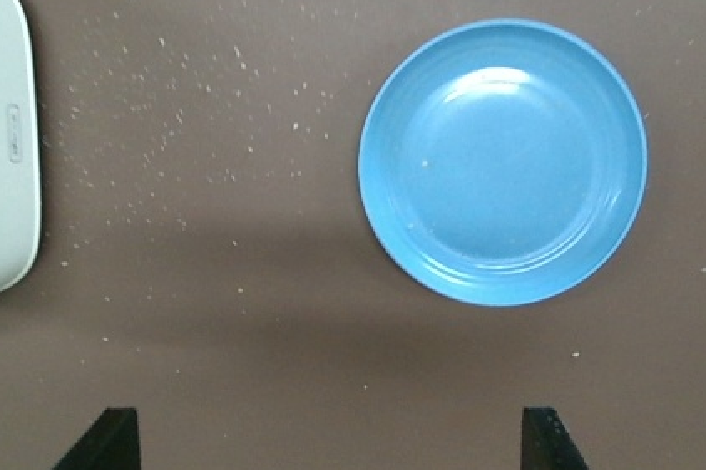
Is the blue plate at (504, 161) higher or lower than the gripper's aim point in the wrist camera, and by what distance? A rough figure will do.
up by 2 inches
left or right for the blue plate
right
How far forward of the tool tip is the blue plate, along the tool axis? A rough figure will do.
approx. 12 inches
